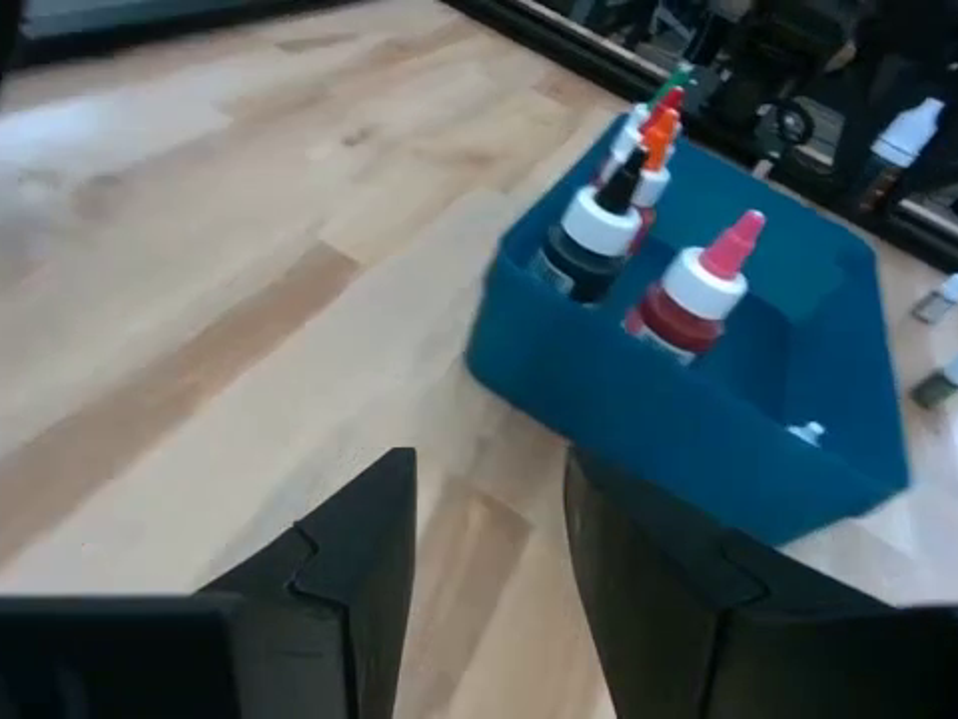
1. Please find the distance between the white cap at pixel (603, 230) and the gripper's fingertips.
Around 167 mm to the white cap at pixel (603, 230).
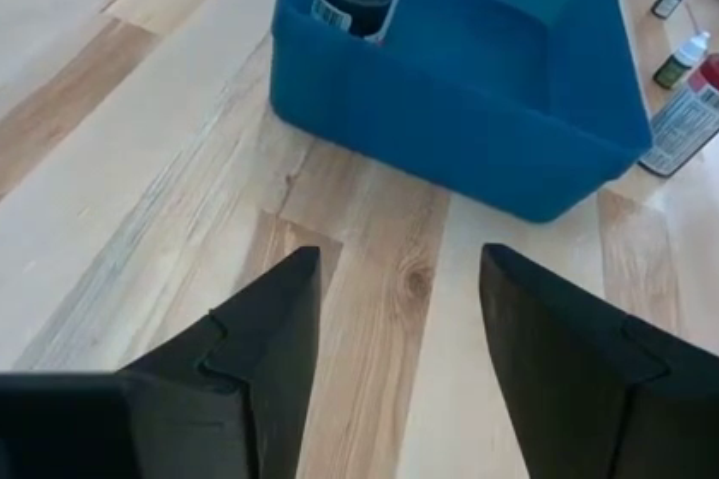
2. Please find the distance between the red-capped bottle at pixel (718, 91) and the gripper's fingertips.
Around 295 mm to the red-capped bottle at pixel (718, 91).
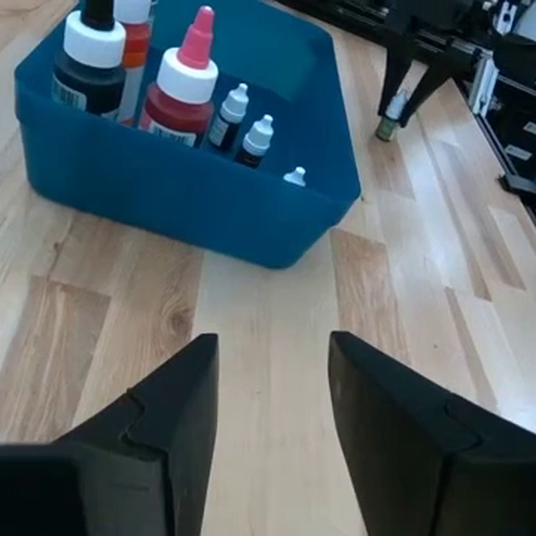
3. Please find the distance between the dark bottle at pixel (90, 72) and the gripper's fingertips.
Around 183 mm to the dark bottle at pixel (90, 72).
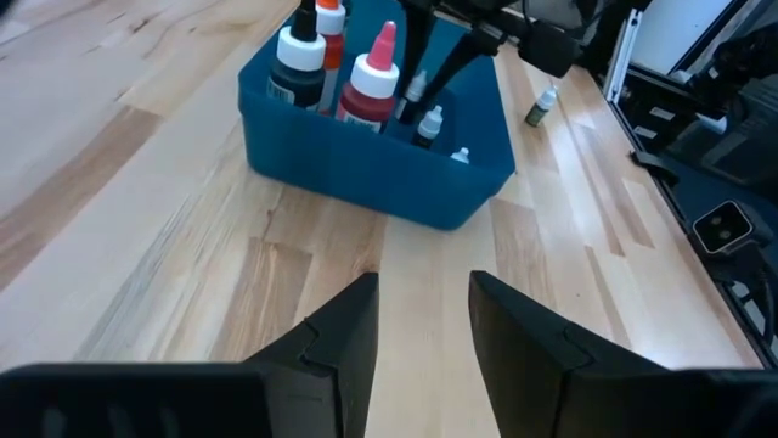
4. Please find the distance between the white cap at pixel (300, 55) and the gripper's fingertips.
Around 177 mm to the white cap at pixel (300, 55).
